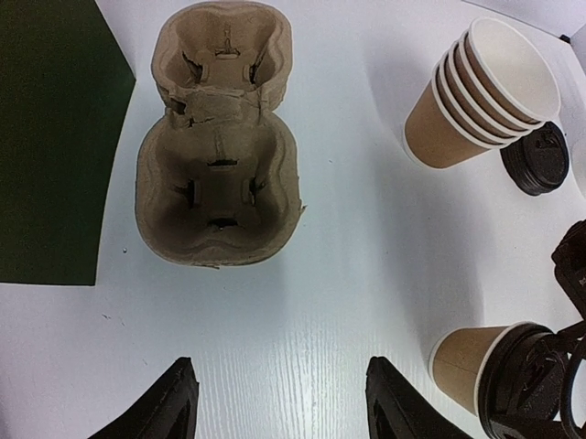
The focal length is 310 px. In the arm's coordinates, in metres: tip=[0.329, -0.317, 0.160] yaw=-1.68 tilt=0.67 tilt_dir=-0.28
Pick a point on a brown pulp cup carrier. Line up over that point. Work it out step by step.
Brown pulp cup carrier: pixel (218, 201)
Spot straight below the gripper: (259, 320)
Offset right in the picture ≈ -0.033 m
Offset up in the picture ≈ 0.090 m
Picture right, in the arm's axes = (cos(yaw), sin(yaw)) = (cos(-1.68), sin(-1.68)) = (-0.109, -0.994)
Picture up, in the arm's axes = (-sin(yaw), cos(yaw)) = (0.994, -0.109)
Move = offset right * picture right + offset up * picture up = -0.033 * (-0.109, -0.994) + 0.090 * (0.994, -0.109) = (0.093, 0.023) m
Target = tip + move = (0.329, -0.317) + (0.093, 0.023) = (0.422, -0.294) m
Distance to move = sqrt(0.093^2 + 0.023^2) = 0.096 m
Lined up before moving (within 0.02 m)? 0.096 >= 0.02, so no
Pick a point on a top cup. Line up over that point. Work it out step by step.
Top cup: pixel (507, 63)
Spot straight below the gripper: (259, 320)
Offset right in the picture ≈ 0.175 m
Offset up in the picture ≈ 0.182 m
Picture right, in the arm's axes = (cos(yaw), sin(yaw)) = (cos(-1.68), sin(-1.68)) = (-0.109, -0.994)
Picture up, in the arm's axes = (-sin(yaw), cos(yaw)) = (0.994, -0.109)
Move = offset right * picture right + offset up * picture up = 0.175 * (-0.109, -0.994) + 0.182 * (0.994, -0.109) = (0.162, -0.194) m
Target = tip + move = (0.329, -0.317) + (0.162, -0.194) = (0.491, -0.511) m
Distance to move = sqrt(0.162^2 + (-0.194)^2) = 0.253 m
Lined up before moving (within 0.02 m)? 0.253 >= 0.02, so no
